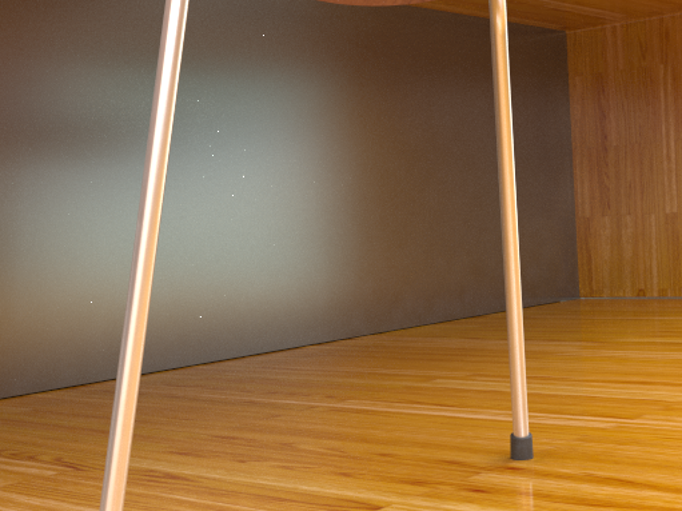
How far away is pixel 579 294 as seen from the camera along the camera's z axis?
2.48 meters

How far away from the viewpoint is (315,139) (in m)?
1.87

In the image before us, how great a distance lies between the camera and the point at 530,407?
1.15 m

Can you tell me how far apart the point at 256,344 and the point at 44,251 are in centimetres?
40

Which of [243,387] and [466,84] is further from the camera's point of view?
[466,84]

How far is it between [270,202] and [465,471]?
3.15 feet

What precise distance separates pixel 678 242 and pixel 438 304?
556mm

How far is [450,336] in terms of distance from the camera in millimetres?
1858

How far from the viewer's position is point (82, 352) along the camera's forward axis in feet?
4.98

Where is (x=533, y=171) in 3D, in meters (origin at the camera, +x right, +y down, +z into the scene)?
(0.38, -0.17, 2.36)

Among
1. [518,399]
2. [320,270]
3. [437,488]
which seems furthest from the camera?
[320,270]

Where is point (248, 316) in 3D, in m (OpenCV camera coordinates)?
(-0.14, 0.09, 1.75)

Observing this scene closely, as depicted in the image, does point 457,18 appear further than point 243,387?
Yes

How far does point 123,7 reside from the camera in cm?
158

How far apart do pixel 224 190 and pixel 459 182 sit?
592 millimetres

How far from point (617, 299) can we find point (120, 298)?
1.20 meters

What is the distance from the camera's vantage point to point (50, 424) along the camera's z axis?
1211 millimetres

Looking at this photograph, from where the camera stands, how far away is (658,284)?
237 cm

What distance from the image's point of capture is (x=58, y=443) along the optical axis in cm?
110

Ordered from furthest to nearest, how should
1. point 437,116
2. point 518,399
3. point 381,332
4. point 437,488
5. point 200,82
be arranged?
point 437,116 > point 381,332 > point 200,82 > point 518,399 > point 437,488

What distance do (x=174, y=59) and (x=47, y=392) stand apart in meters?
0.94

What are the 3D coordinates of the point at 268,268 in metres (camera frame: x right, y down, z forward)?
(-0.11, 0.02, 1.78)

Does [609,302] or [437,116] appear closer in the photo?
[437,116]
